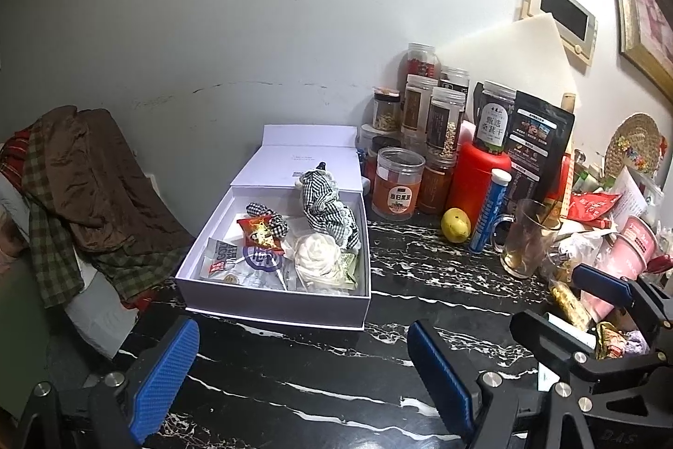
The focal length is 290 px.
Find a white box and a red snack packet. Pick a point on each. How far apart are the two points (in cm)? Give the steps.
White box: pixel (290, 151), depth: about 60.4 cm
Red snack packet: pixel (256, 228), depth: about 40.1 cm
Offset across the image: about 18.3 cm
Depth offset = 60.4 - 40.1 = 20.3 cm
Straight-line distance = sqrt(offset across the image^2 + depth offset^2) = sqrt(18.3^2 + 20.3^2) = 27.3 cm
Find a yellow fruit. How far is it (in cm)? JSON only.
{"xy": [454, 222], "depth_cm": 41.7}
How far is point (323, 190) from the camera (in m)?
0.388
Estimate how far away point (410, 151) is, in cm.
47.4
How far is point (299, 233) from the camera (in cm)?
41.1
